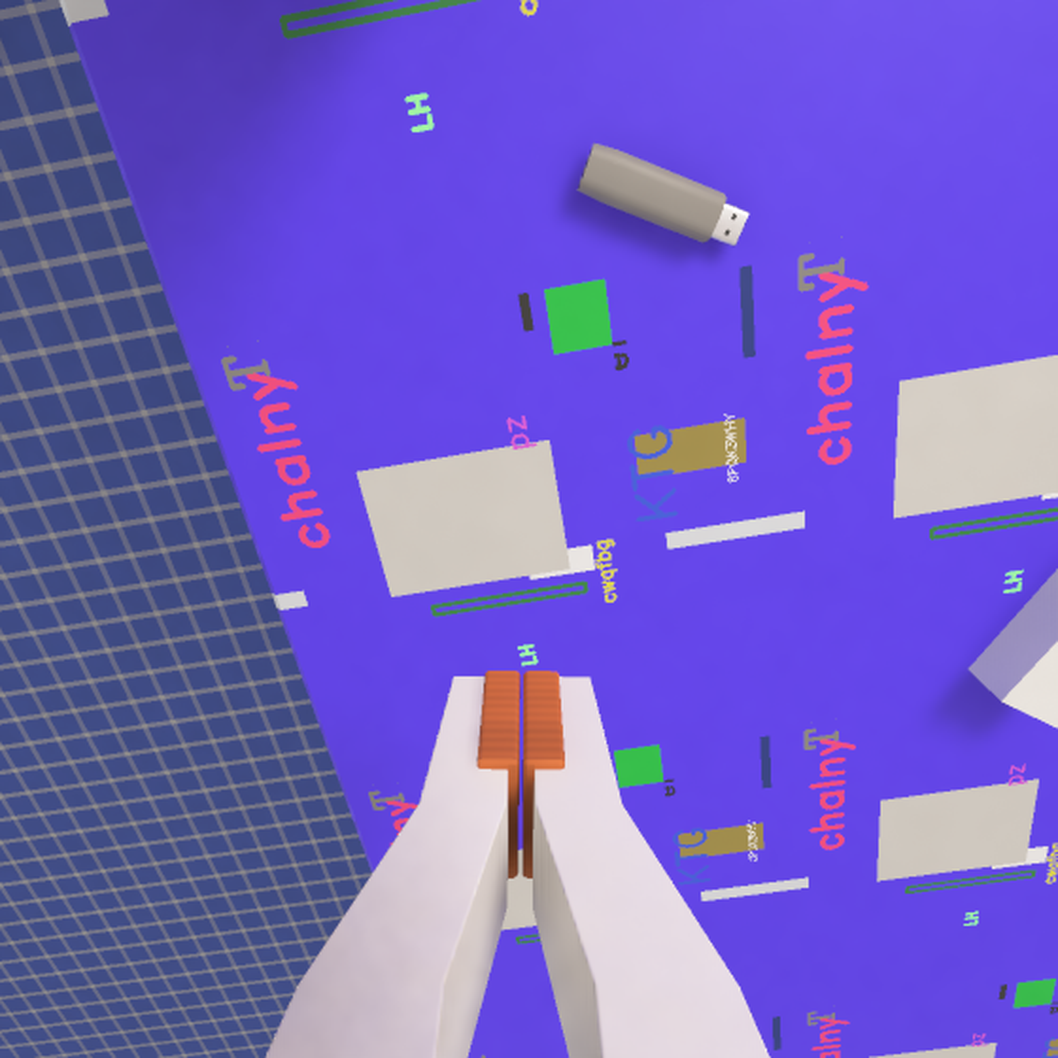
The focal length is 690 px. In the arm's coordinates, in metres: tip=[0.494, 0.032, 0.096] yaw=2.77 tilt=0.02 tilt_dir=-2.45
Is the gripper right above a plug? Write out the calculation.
Plug: at (660, 197)
Where the gripper would land: (519, 535)
Offset right in the picture: about 0.033 m
Offset up in the picture: about 0.089 m
Picture right, in the arm's axes = (cos(yaw), sin(yaw)) = (cos(2.77), sin(2.77)) = (-0.932, 0.363)
Picture up, in the arm's axes = (-sin(yaw), cos(yaw)) = (-0.363, -0.932)
Move = offset right * picture right + offset up * picture up = 0.033 * (-0.932, 0.363) + 0.089 * (-0.363, -0.932) = (-0.063, -0.071) m
Goal = tip + move = (0.494, 0.032) + (-0.063, -0.071) = (0.431, -0.039) m
Distance to move = sqrt((-0.063)^2 + (-0.071)^2) = 0.095 m
Lined up (within 0.02 m)? 0.095 >= 0.02, so no
